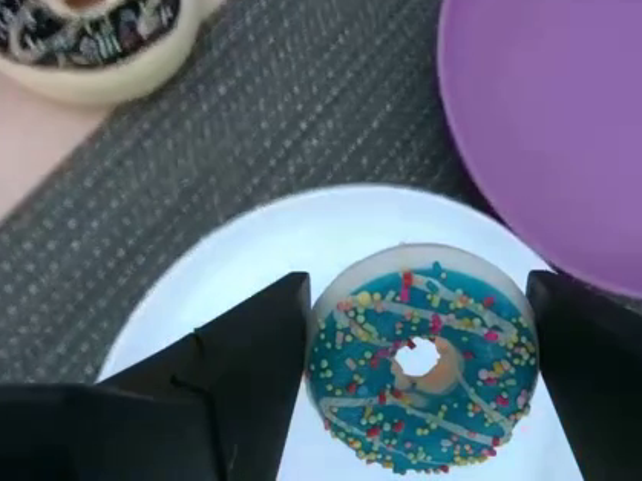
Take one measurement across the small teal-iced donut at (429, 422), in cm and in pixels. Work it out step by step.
Real size ~ 4.2 cm
Edges: (307, 359), (535, 359)
Size in pixels = 535 - 307 = 228 px
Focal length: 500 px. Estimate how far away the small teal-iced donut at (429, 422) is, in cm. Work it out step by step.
Depth = focal length * real size / size in pixels = 500 * 4.2 / 228 = 9.2 cm
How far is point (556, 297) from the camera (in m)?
0.09
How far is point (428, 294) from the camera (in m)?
0.09
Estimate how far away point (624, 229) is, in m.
0.22
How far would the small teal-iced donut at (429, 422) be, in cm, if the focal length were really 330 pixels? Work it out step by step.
Depth = focal length * real size / size in pixels = 330 * 4.2 / 228 = 6.1 cm
